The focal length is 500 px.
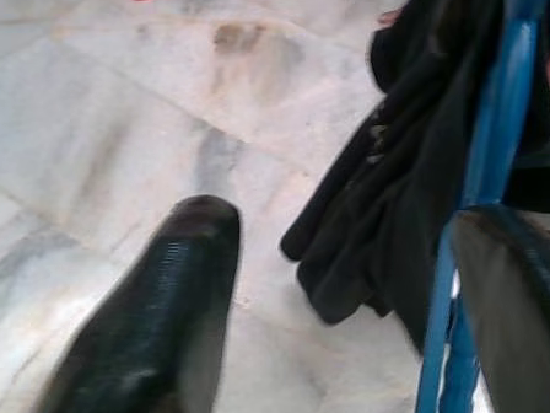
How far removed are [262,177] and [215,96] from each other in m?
0.204

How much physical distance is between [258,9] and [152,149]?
0.412 meters

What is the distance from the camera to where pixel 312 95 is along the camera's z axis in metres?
1.007

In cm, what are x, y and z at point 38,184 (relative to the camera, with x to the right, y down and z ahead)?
(-42.1, -3.9, 91.8)

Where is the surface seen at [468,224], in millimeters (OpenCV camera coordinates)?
(37, 3, 92)

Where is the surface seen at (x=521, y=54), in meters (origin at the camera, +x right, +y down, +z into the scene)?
(0.070, -0.043, 0.134)

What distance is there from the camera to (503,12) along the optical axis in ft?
0.492

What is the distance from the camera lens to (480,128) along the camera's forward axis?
14.3 cm

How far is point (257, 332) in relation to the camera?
810mm

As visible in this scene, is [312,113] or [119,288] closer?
[119,288]

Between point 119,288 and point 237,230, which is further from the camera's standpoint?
point 237,230

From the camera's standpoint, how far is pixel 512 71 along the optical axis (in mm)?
135

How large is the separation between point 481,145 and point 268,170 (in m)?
0.797

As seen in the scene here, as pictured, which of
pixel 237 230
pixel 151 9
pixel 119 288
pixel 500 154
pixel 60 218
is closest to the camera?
pixel 119 288

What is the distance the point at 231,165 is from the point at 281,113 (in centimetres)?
15.2

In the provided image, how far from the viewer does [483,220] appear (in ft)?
0.288

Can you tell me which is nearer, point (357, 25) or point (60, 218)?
point (60, 218)

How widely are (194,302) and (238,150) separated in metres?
0.892

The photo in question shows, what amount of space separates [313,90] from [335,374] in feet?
1.816

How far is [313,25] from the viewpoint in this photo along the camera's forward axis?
1.085m

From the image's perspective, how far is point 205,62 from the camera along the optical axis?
103.3cm

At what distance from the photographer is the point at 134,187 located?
3.001ft

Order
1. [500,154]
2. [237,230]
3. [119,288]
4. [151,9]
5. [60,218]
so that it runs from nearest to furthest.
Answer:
[119,288]
[237,230]
[500,154]
[60,218]
[151,9]
